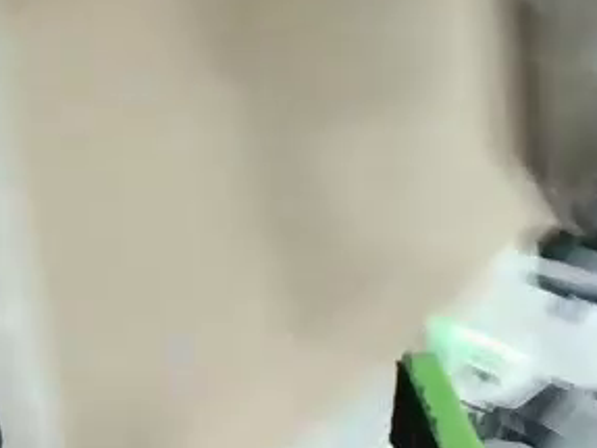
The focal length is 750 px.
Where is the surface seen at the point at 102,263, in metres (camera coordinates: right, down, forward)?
(-0.114, 0.024, 0.429)

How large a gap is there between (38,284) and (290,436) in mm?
284

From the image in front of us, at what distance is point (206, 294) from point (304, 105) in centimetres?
14.7

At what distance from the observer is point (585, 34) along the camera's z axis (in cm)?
34.8

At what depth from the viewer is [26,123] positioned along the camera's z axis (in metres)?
0.370

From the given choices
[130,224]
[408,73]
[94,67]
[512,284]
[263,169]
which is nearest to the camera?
[94,67]

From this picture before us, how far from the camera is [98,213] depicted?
0.418 metres

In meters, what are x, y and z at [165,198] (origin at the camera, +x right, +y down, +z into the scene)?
(-0.081, -0.015, 0.451)

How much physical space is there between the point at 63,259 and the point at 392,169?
0.302 metres

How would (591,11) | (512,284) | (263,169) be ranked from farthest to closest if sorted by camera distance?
(512,284) > (263,169) > (591,11)

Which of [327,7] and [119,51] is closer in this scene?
[119,51]

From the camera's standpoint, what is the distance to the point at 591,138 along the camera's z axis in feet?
1.204

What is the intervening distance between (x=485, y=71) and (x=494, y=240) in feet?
0.615

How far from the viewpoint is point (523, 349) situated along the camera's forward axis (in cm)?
98.4

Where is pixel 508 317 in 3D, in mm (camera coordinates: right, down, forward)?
(288, 130, 997)

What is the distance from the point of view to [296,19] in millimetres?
495

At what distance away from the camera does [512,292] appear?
1023 mm

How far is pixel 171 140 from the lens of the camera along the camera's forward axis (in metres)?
0.443

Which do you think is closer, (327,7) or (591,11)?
(591,11)

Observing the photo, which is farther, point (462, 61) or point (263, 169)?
point (462, 61)

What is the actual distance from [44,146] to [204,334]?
18.2 cm

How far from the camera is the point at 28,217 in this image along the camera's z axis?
0.385 meters

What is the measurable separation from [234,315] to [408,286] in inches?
8.39
